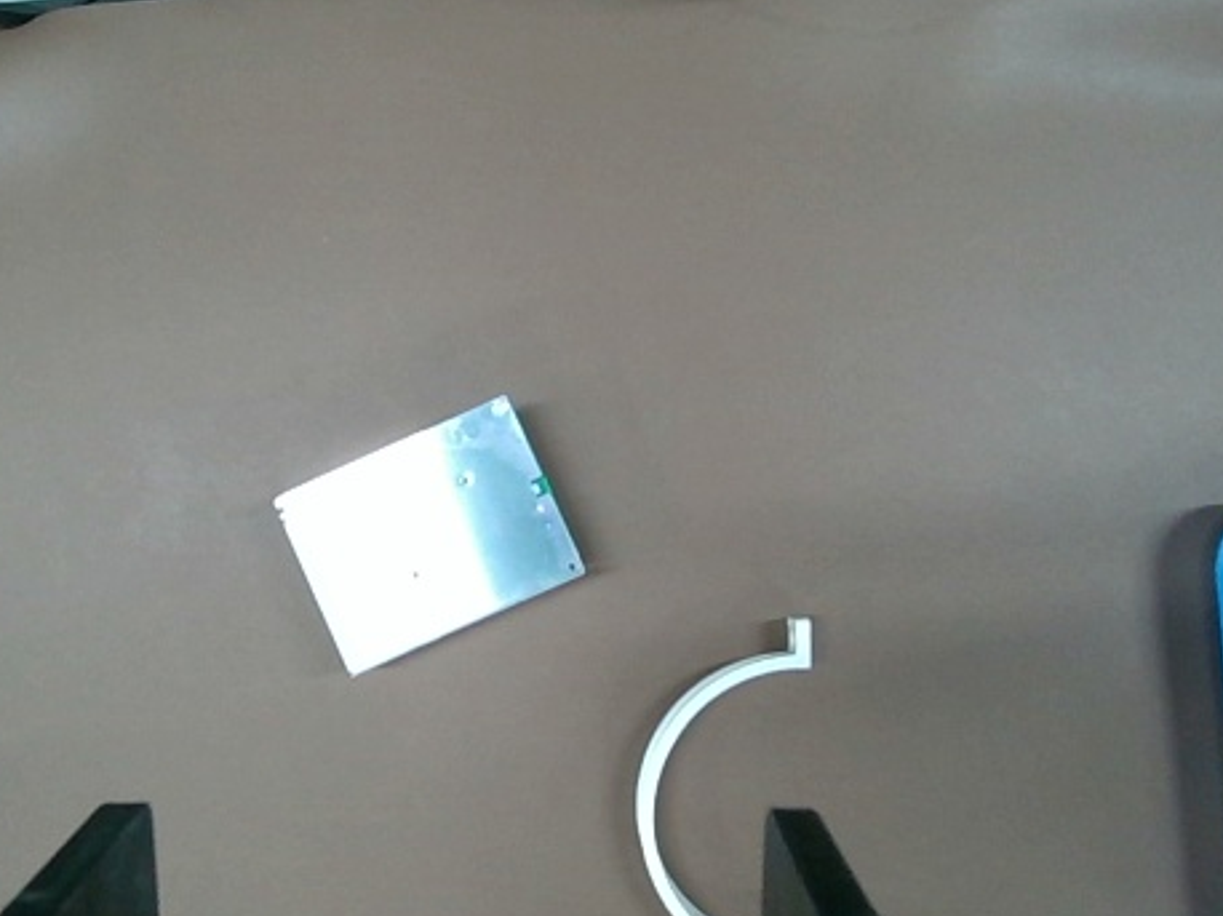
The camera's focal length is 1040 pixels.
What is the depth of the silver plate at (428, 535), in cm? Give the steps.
True size: about 12.9 cm
Opposite edges: (314, 586), (548, 482)
Apparent size = sqrt((548 - 314)^2 + (586 - 482)^2) = 256 px
Distance from the camera = focal length * true size / apparent size = 1040 * 12.9 / 256 = 52.4 cm
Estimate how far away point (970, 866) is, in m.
0.541
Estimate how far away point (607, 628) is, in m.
0.554
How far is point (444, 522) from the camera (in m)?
0.521
